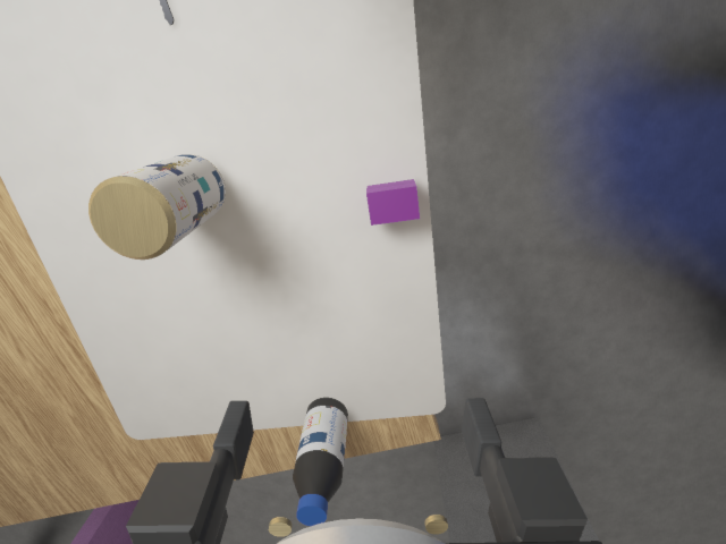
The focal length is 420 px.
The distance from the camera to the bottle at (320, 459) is 440 millimetres.
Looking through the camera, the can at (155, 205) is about 306 millimetres away.
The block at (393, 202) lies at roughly 389 millimetres from the camera.
